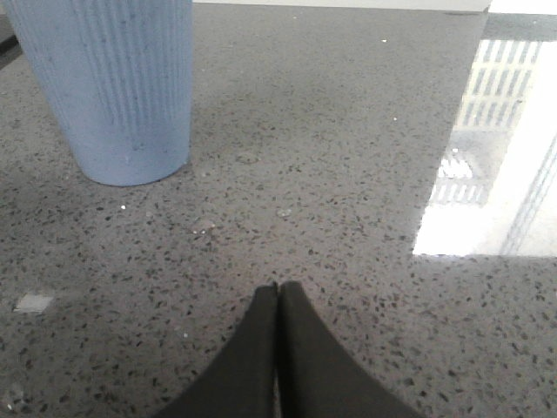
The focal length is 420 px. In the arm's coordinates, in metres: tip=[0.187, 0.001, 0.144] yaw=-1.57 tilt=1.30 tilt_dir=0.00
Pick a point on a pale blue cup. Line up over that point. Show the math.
Pale blue cup: pixel (109, 83)
Going straight down, the gripper lands at: (284, 380)
Error right in the image: about -0.066 m
Error up in the image: about 0.087 m
Image right, in the arm's axes = (cos(yaw), sin(yaw)) = (cos(-1.57), sin(-1.57)) = (0.001, -1.000)
Image up, in the arm's axes = (-sin(yaw), cos(yaw)) = (1.000, 0.001)
Move = error right * image right + error up * image up = -0.066 * (0.001, -1.000) + 0.087 * (1.000, 0.001) = (0.087, 0.066) m
Goal = tip + move = (0.187, 0.001) + (0.087, 0.066) = (0.274, 0.067) m
Distance to move = sqrt(0.087^2 + 0.066^2) = 0.109 m
Lined up before the move (within 0.02 m)? 0.109 >= 0.02, so no
